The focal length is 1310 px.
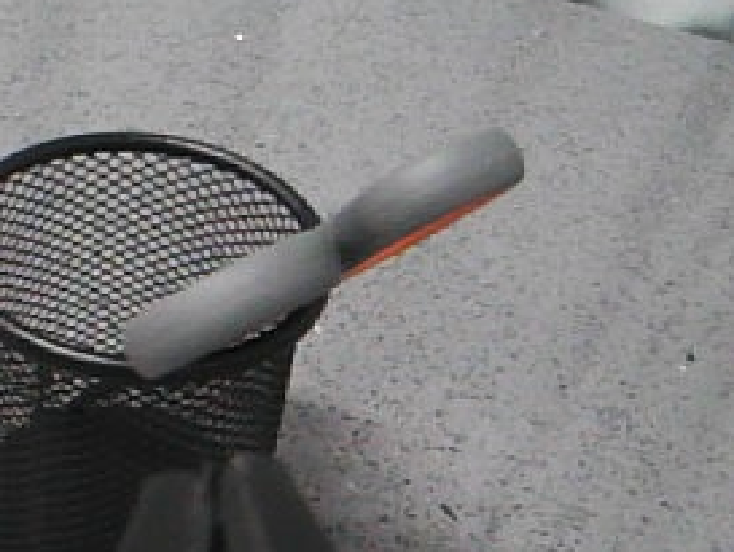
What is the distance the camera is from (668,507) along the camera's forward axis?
15.70 inches

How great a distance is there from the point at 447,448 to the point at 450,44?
26.6 centimetres

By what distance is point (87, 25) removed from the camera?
571 millimetres

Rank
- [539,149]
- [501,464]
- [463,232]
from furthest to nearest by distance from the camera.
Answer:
[539,149] → [463,232] → [501,464]

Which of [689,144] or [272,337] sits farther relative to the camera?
[689,144]

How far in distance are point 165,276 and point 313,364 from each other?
0.280ft

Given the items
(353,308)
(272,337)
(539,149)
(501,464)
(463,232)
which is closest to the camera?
(272,337)

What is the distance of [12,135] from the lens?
19.35 inches

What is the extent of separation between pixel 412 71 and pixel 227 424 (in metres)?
0.327

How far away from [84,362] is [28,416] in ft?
0.085

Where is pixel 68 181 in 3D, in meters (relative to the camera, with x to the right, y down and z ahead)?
(-0.075, -0.024, 0.326)

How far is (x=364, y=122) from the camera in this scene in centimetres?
54.7

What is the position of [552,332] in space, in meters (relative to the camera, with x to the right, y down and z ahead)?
(0.062, 0.019, 0.456)

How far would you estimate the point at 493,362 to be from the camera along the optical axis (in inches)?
17.22

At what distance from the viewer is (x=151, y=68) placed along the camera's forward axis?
0.551 meters

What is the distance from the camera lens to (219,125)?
0.525 meters

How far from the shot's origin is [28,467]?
293 mm

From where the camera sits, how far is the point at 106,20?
0.579m

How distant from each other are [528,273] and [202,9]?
21.7 centimetres

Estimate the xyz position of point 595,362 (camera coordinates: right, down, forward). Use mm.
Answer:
(74, 28, 447)

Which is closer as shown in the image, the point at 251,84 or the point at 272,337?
the point at 272,337

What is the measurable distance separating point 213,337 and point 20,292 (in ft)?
0.440

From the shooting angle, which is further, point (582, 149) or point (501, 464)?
point (582, 149)
